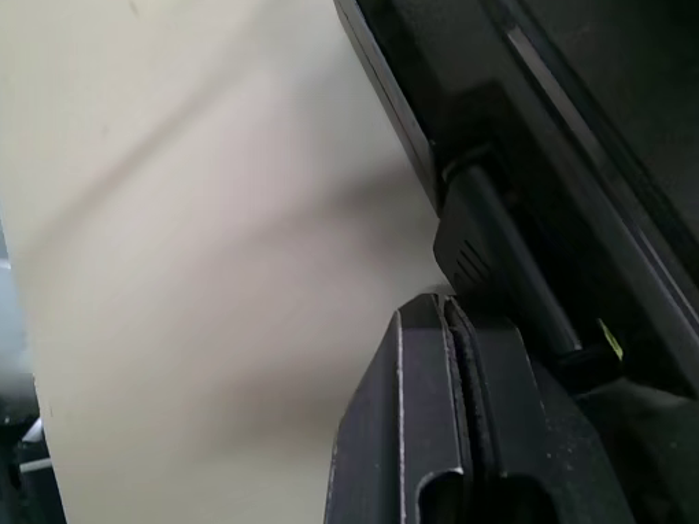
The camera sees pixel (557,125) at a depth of 7.7 centimeters.
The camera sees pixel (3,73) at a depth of 16.7 centimeters.
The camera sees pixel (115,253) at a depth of 13.1 centimeters.
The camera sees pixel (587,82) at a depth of 7.8 centimeters.
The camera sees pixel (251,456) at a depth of 10.1 centimeters.
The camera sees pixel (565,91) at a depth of 7.9 centimeters.
